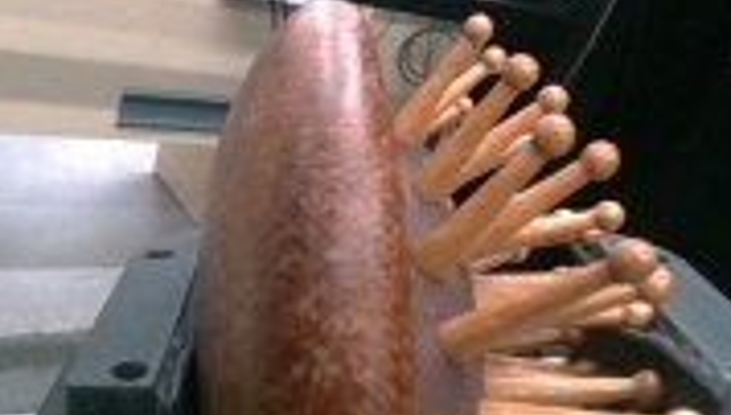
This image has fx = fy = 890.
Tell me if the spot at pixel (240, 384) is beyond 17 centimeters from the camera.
no
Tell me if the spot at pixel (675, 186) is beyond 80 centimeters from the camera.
yes
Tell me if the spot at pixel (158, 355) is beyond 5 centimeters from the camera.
yes
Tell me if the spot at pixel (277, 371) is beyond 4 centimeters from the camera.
yes
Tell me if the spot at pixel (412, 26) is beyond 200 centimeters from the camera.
no
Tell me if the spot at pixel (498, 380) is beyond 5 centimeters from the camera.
yes
